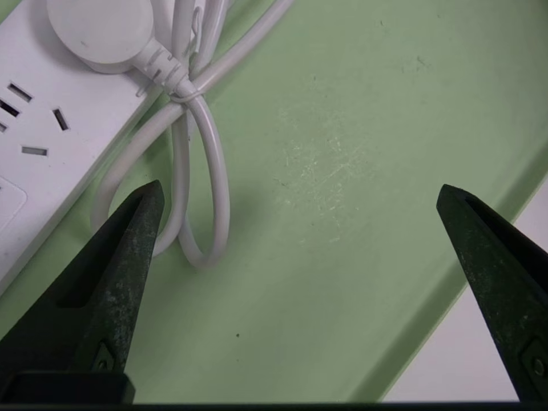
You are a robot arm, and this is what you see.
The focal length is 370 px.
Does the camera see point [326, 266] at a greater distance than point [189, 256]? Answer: yes
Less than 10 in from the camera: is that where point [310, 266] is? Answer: yes
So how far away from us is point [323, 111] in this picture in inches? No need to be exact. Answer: 8
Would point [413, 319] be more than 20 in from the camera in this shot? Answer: no
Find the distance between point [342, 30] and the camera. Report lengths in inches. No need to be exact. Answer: 8
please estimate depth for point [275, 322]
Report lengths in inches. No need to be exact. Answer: 7
